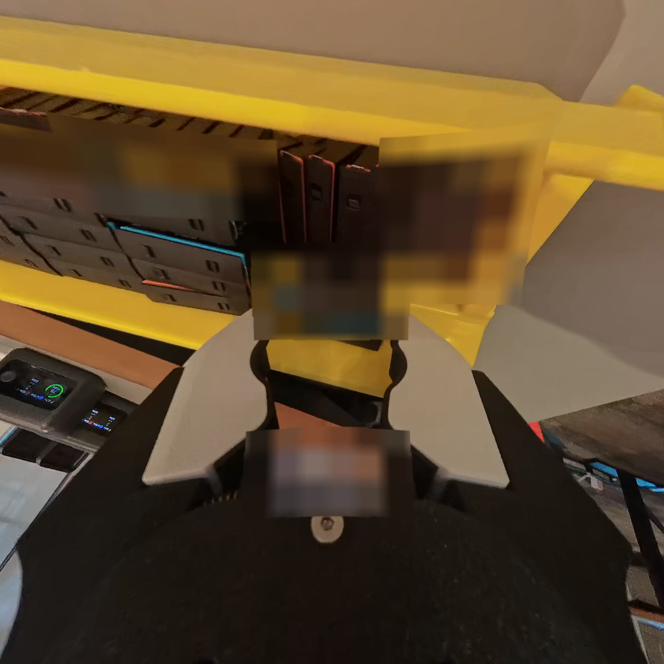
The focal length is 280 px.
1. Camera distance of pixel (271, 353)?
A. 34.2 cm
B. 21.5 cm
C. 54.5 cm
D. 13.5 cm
D
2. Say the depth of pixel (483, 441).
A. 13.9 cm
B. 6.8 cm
B
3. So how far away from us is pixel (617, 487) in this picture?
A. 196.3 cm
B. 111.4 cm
A
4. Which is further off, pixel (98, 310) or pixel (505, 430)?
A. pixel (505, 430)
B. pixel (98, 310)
B
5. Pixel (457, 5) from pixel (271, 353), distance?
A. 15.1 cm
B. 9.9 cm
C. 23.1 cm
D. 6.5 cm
A
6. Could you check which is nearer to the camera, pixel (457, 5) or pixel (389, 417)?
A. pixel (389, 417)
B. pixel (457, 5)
A
